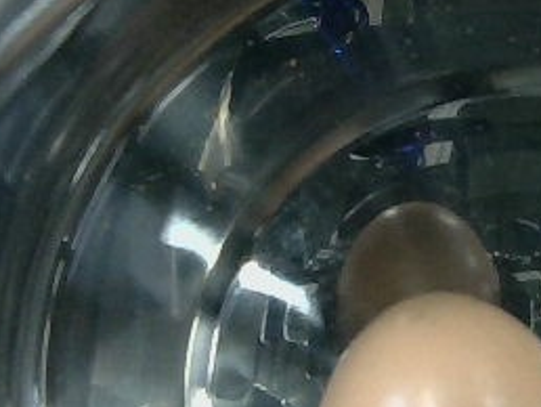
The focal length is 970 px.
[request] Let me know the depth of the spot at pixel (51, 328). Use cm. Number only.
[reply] 17.9
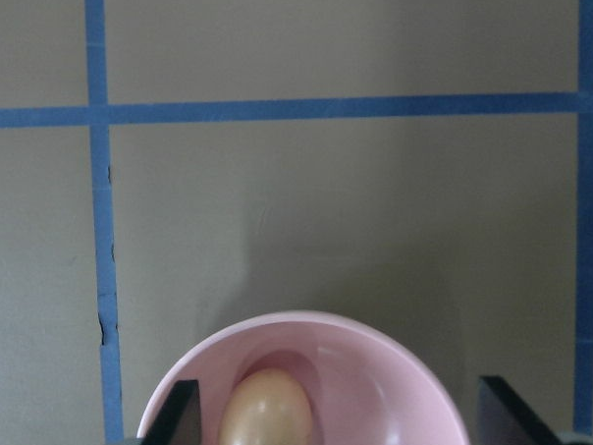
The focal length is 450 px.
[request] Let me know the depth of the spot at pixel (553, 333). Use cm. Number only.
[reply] 22.3
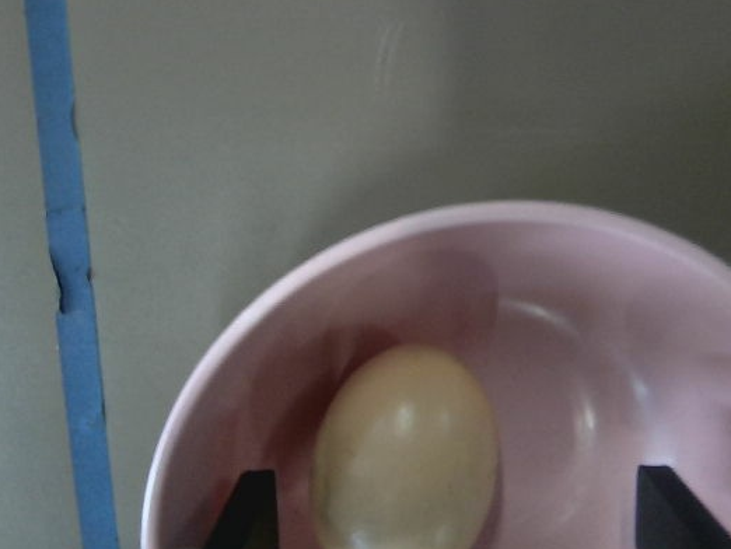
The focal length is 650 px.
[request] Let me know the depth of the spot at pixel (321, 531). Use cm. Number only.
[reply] 15.1
